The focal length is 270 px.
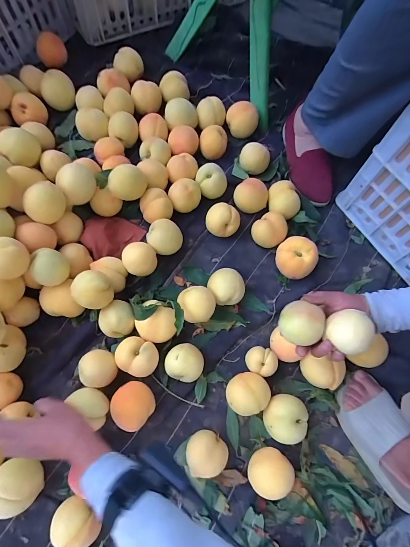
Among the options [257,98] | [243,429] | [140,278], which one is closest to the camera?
[243,429]

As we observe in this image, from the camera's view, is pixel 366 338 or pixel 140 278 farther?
pixel 140 278

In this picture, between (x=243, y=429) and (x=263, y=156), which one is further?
(x=263, y=156)

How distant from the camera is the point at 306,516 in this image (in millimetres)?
418

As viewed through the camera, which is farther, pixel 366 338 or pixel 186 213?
pixel 186 213

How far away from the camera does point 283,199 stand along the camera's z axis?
0.575m

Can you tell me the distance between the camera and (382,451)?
1.408 ft

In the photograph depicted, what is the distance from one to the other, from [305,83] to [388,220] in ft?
1.410

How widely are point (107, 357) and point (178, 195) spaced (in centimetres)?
34.6

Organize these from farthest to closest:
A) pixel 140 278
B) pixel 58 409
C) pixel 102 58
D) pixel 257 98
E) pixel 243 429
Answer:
pixel 102 58
pixel 257 98
pixel 140 278
pixel 243 429
pixel 58 409

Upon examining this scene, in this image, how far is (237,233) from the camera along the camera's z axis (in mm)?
604

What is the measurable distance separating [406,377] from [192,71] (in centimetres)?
86.0

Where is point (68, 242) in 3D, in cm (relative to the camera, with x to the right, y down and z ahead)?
(-26.6, -5.4, 52.8)

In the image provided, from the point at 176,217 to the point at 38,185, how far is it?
0.828 feet

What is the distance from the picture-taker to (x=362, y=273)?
0.604 meters

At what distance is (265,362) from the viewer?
477 millimetres

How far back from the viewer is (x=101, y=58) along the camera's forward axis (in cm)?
74.7

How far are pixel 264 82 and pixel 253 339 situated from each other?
577mm

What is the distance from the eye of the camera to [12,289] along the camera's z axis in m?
0.445

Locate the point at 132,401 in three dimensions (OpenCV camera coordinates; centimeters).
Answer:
(-12.3, 22.0, 43.2)

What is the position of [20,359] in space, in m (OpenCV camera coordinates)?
(-0.329, 0.157, 0.457)

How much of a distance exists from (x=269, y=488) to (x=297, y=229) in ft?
1.620

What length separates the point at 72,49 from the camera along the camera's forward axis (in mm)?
746
